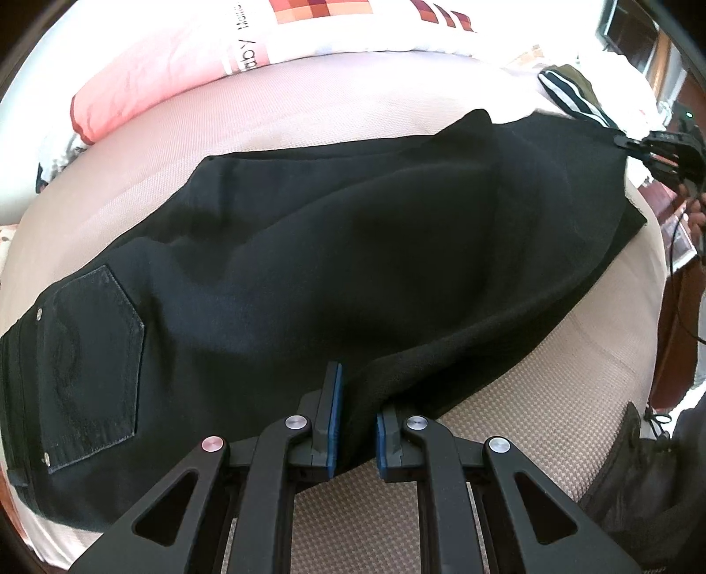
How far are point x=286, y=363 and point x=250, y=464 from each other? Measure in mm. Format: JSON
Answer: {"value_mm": 79}
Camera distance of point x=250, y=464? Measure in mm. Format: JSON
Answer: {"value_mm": 60}
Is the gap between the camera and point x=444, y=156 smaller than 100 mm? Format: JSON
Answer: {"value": false}
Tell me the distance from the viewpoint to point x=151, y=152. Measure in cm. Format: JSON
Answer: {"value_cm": 22.2}
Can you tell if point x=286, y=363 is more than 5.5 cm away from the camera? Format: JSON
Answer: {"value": true}
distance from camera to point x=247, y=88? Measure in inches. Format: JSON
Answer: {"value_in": 11.0}
